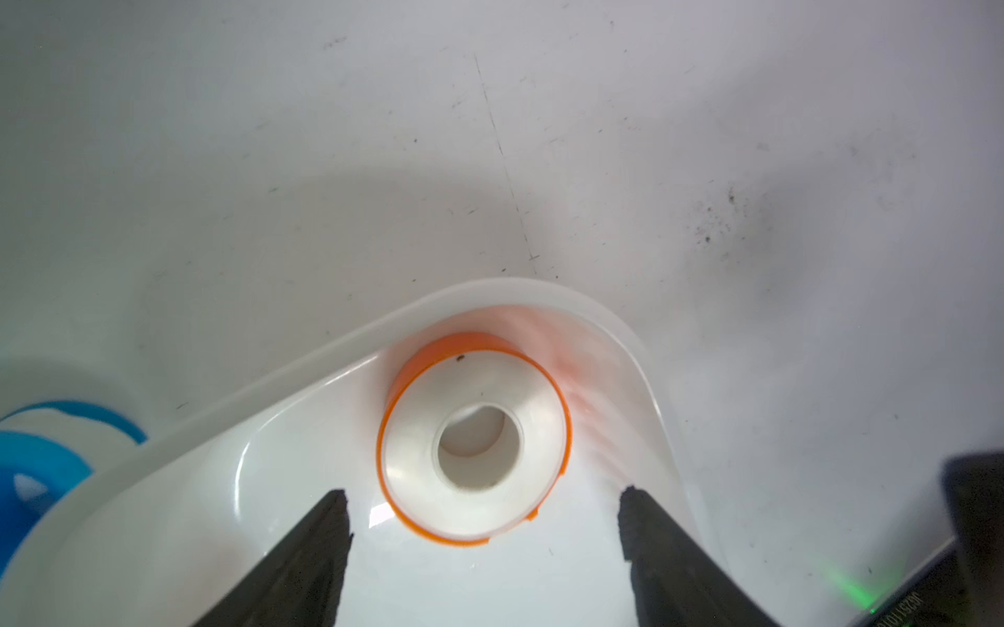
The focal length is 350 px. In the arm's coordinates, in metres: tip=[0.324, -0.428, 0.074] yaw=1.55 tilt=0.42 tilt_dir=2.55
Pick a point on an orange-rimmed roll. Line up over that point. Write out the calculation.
Orange-rimmed roll: pixel (479, 490)
Going straight down, the gripper lands at: (465, 416)
Gap right in the image ≈ 0.000 m
Gap up in the image ≈ -0.015 m
Image right, in the arm's axes = (cos(yaw), sin(yaw)) = (cos(1.55), sin(1.55)) = (0.021, 1.000)
Image up, in the arm's axes = (-sin(yaw), cos(yaw)) = (-1.000, 0.021)
Move = gap right × image right + gap up × image up = 0.000 × (0.021, 1.000) + (-0.015) × (-1.000, 0.021) = (0.015, 0.000) m
Target = tip + move = (0.324, -0.428) + (0.015, 0.000) = (0.339, -0.428) m
Distance to move = √(0.015² + 0.000²) = 0.015 m
Lined up to begin with (within 0.02 m)? 0.015 < 0.02, so yes
